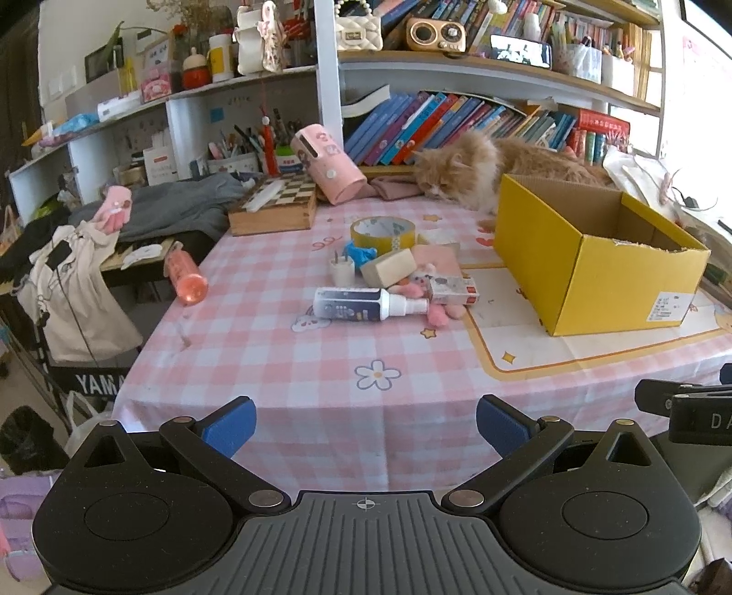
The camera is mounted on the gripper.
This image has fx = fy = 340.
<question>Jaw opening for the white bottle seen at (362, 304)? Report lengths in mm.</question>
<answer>33 mm</answer>
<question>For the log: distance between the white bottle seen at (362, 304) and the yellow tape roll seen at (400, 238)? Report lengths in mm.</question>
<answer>135 mm</answer>
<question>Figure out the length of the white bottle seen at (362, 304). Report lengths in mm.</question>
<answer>116 mm</answer>
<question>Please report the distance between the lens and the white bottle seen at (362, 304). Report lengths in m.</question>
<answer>0.339 m</answer>
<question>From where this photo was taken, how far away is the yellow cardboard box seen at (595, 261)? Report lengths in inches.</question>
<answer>10.5 in</answer>
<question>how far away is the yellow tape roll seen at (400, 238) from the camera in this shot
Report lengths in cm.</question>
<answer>43.1 cm</answer>
